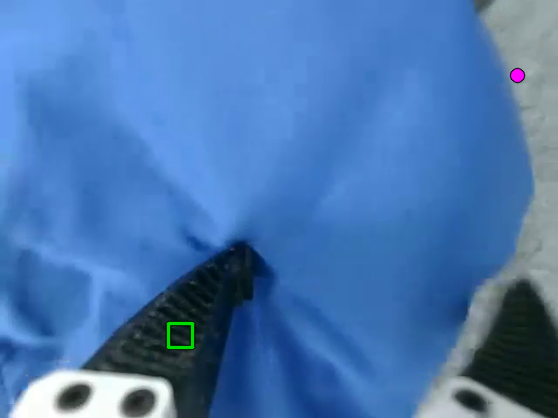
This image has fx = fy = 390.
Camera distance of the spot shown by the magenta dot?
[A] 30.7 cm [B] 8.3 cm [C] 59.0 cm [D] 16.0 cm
[D] 16.0 cm

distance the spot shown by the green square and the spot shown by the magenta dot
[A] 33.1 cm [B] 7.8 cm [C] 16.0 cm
[C] 16.0 cm

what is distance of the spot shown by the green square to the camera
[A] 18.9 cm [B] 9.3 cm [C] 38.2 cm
[B] 9.3 cm

